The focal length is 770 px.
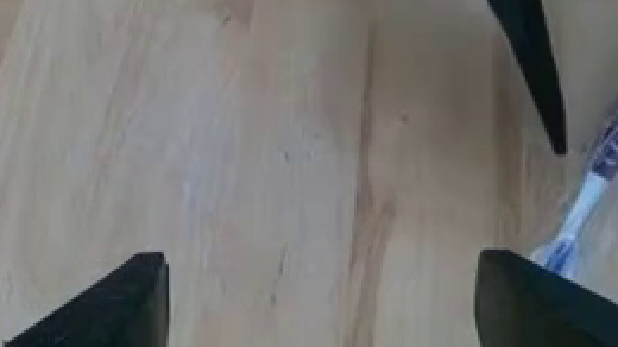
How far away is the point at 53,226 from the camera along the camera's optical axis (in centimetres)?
25.7

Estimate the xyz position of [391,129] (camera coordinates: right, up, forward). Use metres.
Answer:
(0.029, 0.016, 0.279)

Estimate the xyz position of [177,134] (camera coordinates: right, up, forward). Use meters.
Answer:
(-0.048, 0.014, 0.275)

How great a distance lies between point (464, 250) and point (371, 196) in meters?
0.035

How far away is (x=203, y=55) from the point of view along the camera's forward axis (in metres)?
0.290

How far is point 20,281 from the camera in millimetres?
247

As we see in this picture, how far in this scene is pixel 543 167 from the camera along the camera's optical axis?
273 millimetres

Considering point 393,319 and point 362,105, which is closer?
point 393,319

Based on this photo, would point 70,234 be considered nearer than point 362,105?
Yes

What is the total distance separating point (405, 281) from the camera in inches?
9.96

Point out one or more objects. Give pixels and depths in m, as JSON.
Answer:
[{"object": "purple handle", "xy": [616, 160], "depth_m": 0.273}]

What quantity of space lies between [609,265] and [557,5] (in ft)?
0.349

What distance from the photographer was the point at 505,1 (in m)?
0.234

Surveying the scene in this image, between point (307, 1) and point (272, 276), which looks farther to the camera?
point (307, 1)

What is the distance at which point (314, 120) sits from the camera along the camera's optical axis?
0.279 meters

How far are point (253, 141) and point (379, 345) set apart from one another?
83 mm

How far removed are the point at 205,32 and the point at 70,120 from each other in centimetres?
6.2

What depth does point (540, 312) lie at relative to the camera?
89 mm
